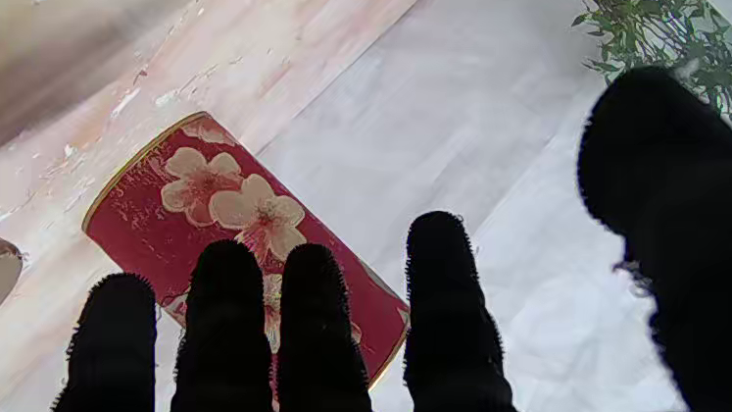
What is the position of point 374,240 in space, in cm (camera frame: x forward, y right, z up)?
(62.7, 0.8, -4.0)

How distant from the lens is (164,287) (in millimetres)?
267

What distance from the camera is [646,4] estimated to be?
86.9 centimetres

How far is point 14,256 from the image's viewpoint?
0.174m

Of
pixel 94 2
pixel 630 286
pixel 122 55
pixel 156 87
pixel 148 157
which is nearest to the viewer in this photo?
pixel 94 2

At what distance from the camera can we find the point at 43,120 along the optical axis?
0.535ft

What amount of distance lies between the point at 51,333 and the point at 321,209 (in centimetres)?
31.2

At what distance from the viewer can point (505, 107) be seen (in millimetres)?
742

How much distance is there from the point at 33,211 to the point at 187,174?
0.077 meters

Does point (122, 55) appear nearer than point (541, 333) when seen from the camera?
Yes

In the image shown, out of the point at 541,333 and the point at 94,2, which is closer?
the point at 94,2

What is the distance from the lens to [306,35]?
0.365 meters

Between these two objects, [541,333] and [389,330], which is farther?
[541,333]

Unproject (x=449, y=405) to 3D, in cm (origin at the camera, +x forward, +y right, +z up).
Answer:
(10.7, 1.6, -3.9)

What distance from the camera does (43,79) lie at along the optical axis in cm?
14.5

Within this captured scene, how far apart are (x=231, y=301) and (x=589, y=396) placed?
642 millimetres

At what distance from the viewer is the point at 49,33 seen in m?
0.133

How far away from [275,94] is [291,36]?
0.100 metres

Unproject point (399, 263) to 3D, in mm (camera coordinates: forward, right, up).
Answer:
(631, 36, -66)

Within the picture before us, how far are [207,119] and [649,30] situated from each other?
0.785 meters

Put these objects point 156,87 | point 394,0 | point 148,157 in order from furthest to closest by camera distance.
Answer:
point 394,0, point 148,157, point 156,87

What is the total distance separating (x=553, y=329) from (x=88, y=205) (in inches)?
21.95

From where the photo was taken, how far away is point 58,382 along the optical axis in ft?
1.490
